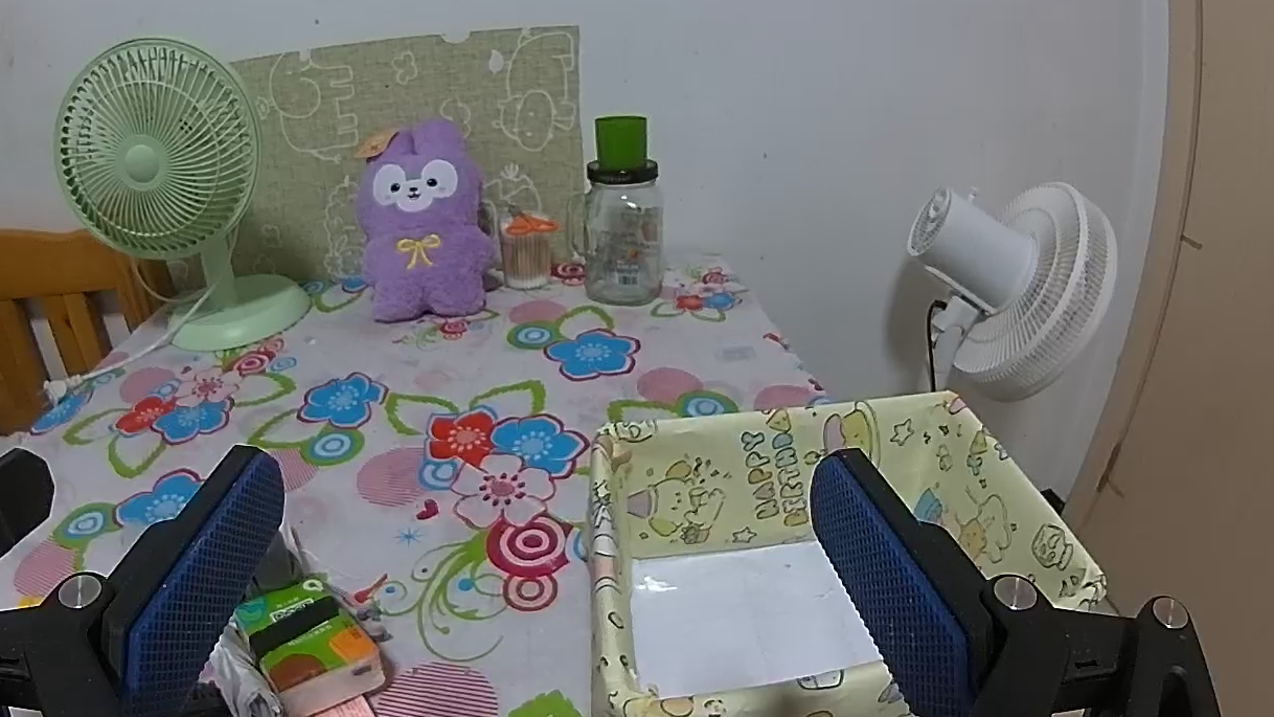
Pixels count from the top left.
Input: How about the purple plush toy, does it exceed 0.07 metres across? Write 1 for yes and 0 for no.
Output: 1
Input: Depth of the purple plush toy from the viewer?
Output: 0.659 metres
Input: In terms of distance to the camera, which is greater: the green cap or the floral cloth at pixel (431, 448)?
Output: the green cap
Input: What distance separates the green cap at pixel (622, 136) from the floral cloth at pixel (431, 448)?
Output: 0.344 metres
